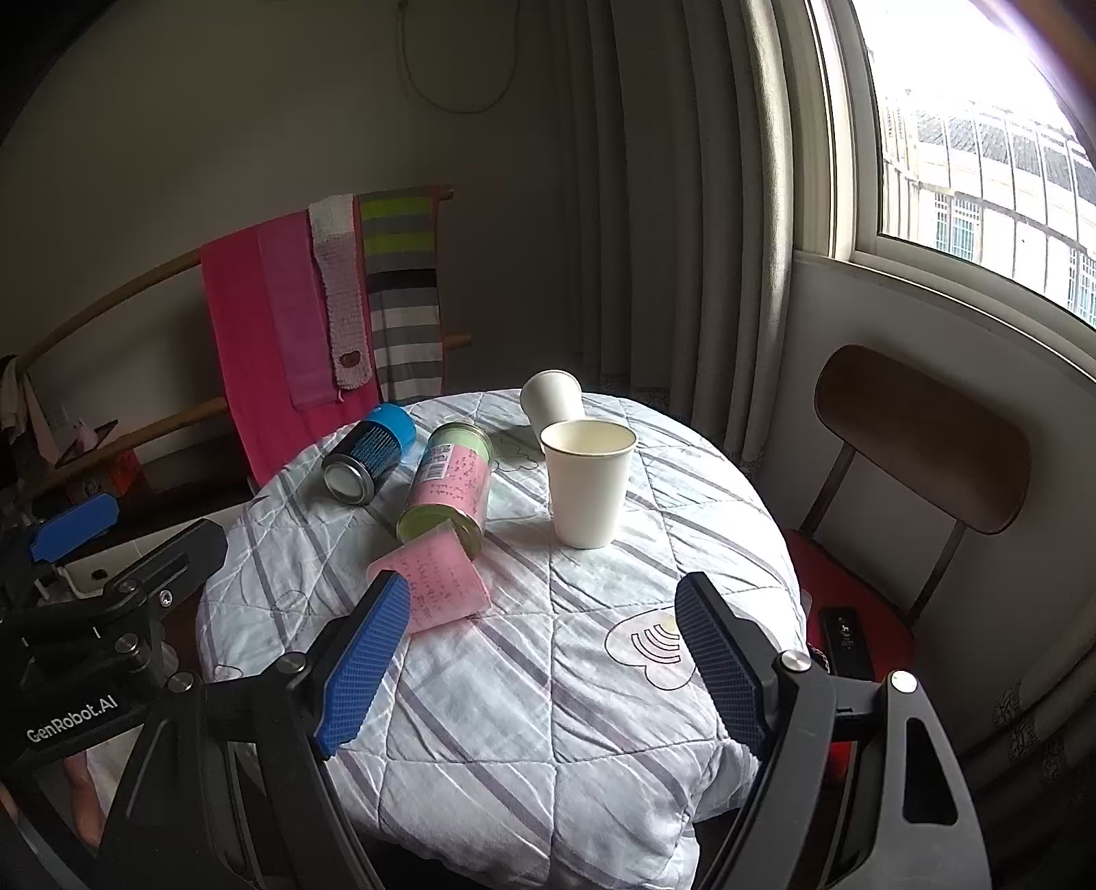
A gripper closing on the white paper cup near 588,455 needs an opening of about 5.8 centimetres.
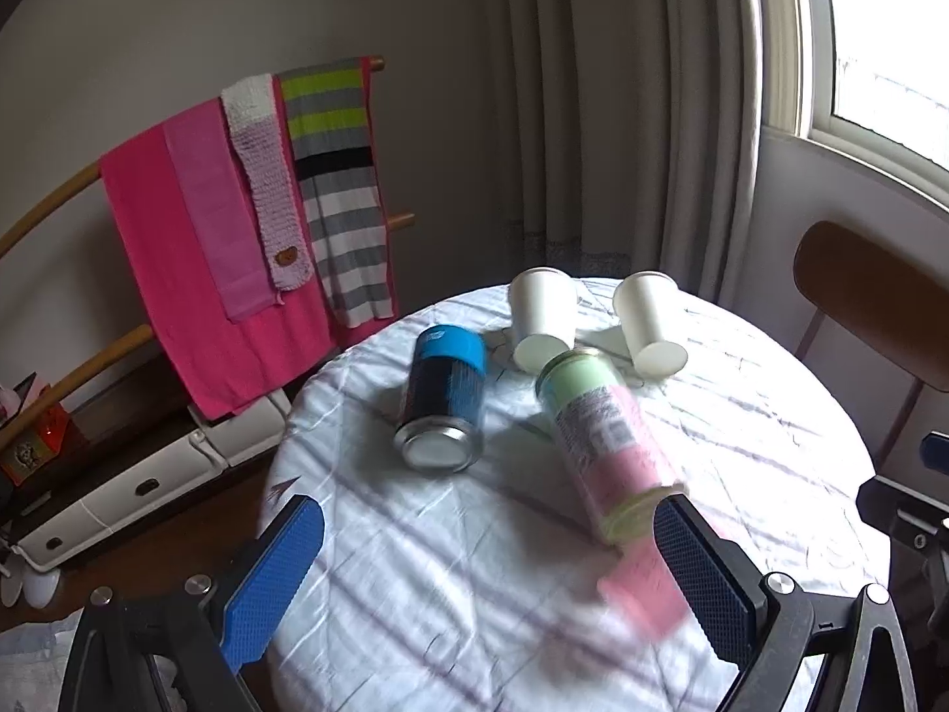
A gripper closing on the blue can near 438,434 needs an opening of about 5.8 centimetres.
